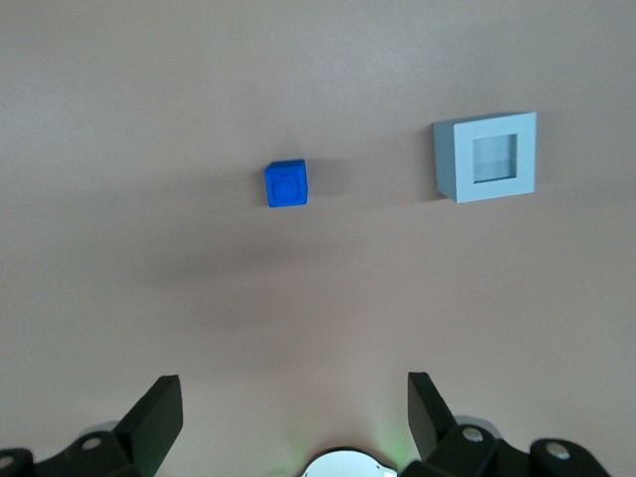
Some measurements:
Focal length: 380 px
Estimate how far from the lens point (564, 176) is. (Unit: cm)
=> The depth is 52.1 cm.
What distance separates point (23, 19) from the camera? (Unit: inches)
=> 17.7 in from the camera.
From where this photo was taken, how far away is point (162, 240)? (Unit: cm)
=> The camera is 53.9 cm from point (162, 240).
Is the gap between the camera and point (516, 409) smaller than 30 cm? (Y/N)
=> N.
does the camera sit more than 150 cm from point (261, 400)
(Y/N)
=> N.
